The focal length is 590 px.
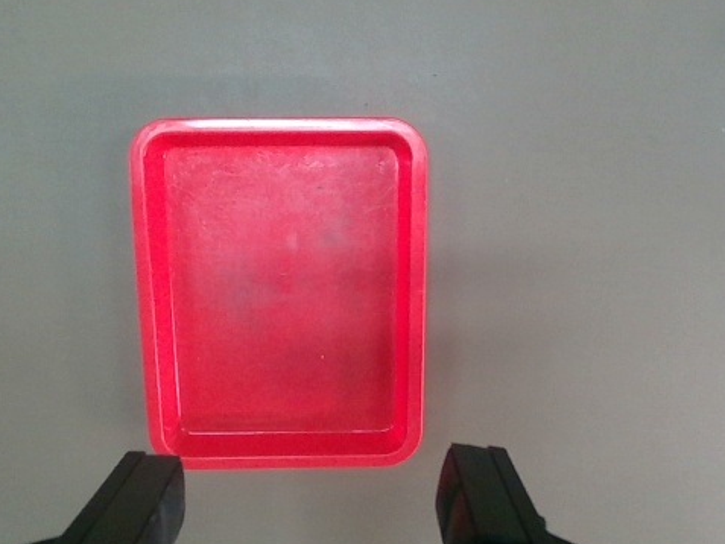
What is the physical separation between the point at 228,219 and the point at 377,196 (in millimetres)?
142

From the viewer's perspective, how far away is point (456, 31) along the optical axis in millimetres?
531

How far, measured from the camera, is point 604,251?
1.885 ft

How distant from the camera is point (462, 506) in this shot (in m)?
0.188

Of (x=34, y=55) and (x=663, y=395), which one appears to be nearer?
(x=34, y=55)

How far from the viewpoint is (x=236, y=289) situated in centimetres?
56.7

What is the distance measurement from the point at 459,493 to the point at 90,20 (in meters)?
0.517

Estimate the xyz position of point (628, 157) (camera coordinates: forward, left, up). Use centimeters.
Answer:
(55.9, -25.2, 10.9)

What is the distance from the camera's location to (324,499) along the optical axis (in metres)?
0.613

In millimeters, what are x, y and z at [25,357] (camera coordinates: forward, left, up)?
(572, 334, -85)

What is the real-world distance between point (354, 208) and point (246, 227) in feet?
0.340

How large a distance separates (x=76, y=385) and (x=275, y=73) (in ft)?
1.187

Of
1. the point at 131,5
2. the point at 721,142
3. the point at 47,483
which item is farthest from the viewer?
the point at 47,483

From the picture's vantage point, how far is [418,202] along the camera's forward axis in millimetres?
533

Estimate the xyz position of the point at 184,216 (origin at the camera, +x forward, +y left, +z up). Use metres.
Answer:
(0.552, 0.168, 0.052)

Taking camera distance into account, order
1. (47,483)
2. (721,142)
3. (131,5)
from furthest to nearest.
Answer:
(47,483) → (721,142) → (131,5)

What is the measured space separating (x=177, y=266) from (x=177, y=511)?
1.288ft

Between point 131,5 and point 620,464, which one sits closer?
point 131,5

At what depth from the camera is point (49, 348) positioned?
0.571 m

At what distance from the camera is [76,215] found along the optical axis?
54.8cm

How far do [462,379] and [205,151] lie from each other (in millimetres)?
334

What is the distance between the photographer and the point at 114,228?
0.552 meters
